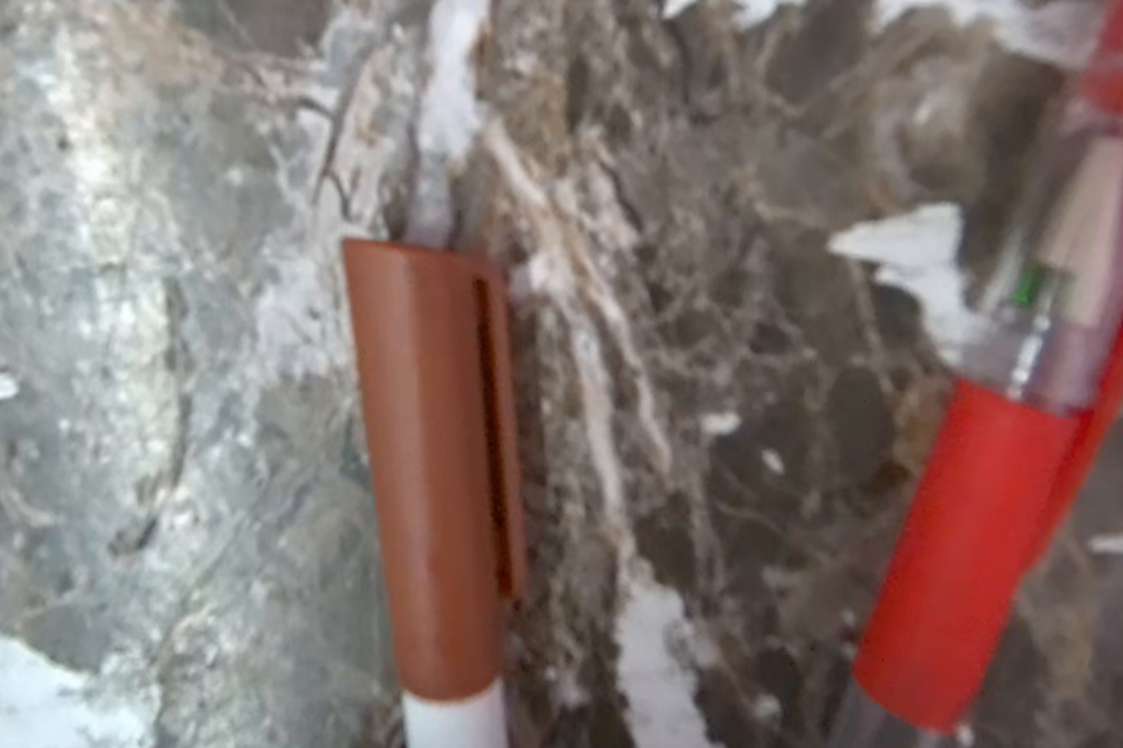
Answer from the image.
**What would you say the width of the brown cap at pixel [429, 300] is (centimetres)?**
Close to 1.5 cm.

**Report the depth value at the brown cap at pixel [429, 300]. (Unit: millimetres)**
It's about 83 mm away.

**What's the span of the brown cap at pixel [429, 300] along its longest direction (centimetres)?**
I'd put the brown cap at pixel [429, 300] at 4.0 cm.

